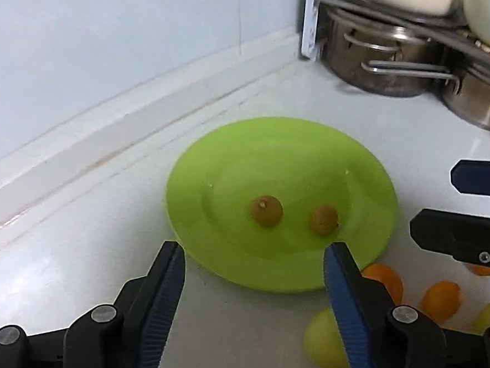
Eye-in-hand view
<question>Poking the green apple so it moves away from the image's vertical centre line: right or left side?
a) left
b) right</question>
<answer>a) left</answer>
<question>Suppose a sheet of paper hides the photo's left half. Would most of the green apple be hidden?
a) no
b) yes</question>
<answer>a) no</answer>
